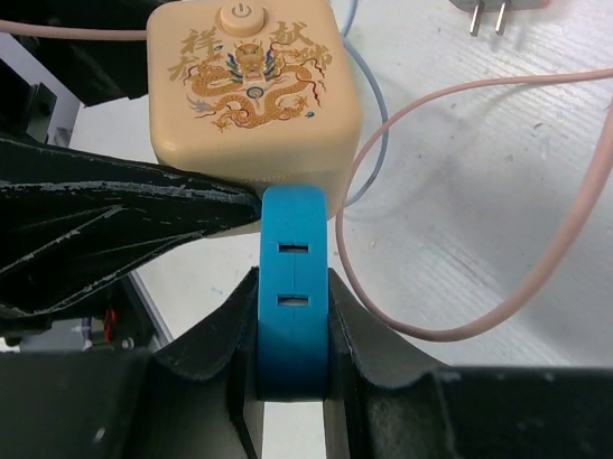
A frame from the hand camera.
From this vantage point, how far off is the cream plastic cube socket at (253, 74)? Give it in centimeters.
11.5 centimeters
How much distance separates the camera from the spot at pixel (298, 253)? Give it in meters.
0.106 meters
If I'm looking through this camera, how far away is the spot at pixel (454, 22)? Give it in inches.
9.1 inches
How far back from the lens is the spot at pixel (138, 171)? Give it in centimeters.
10.8 centimeters
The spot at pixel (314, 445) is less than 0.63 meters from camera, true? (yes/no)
Yes
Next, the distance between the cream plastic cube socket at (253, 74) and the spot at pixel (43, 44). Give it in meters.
0.087 meters
